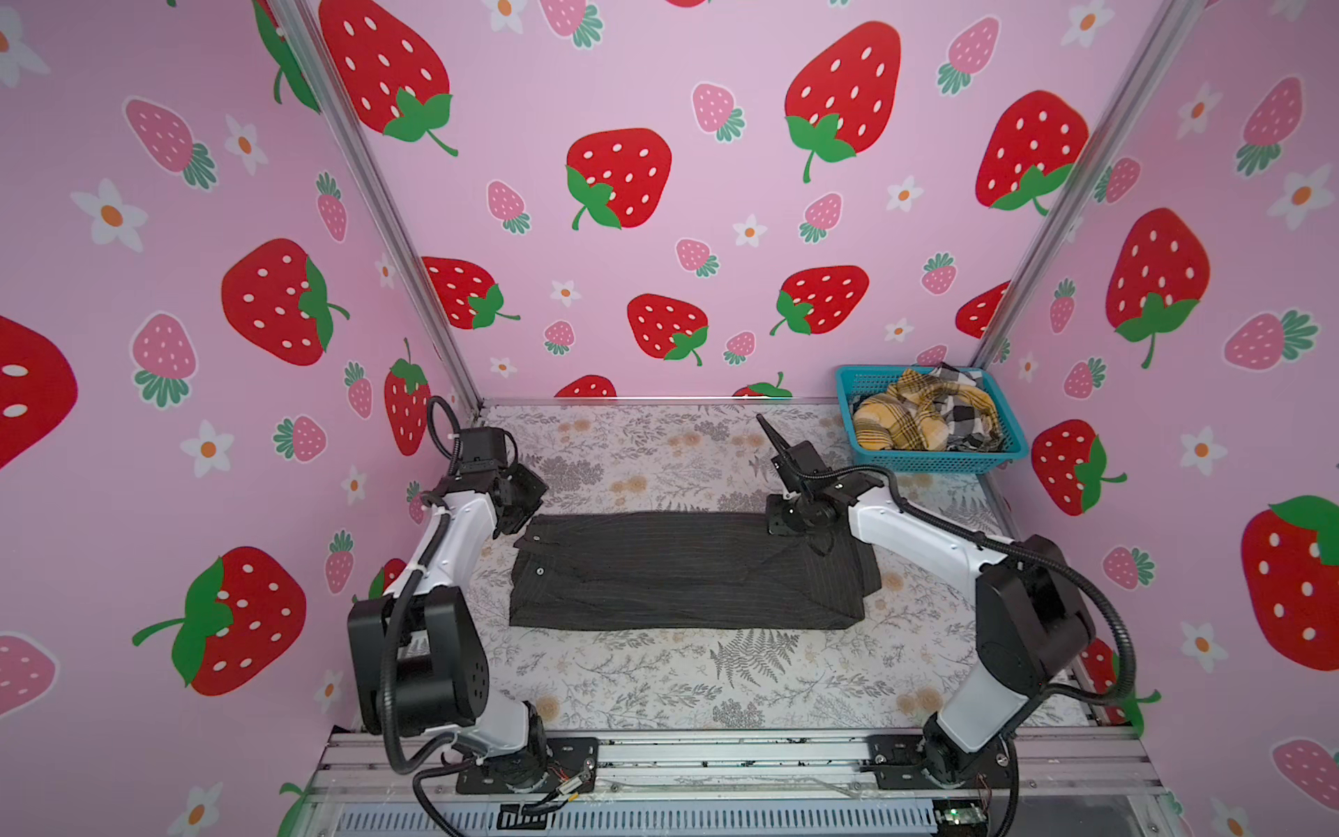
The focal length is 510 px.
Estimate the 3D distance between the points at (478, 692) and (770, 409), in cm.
91.1
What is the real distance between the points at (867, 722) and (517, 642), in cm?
58.6
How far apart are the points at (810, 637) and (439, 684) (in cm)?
62.6
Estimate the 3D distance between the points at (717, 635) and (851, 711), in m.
0.241
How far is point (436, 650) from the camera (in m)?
0.437
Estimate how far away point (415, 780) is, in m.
0.656
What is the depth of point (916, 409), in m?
1.091
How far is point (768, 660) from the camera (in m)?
0.855
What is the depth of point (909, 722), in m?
0.796
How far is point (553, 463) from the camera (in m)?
1.123
